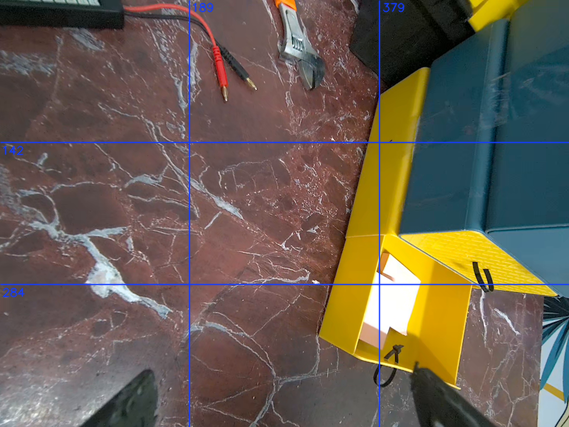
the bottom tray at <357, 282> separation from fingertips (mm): 198
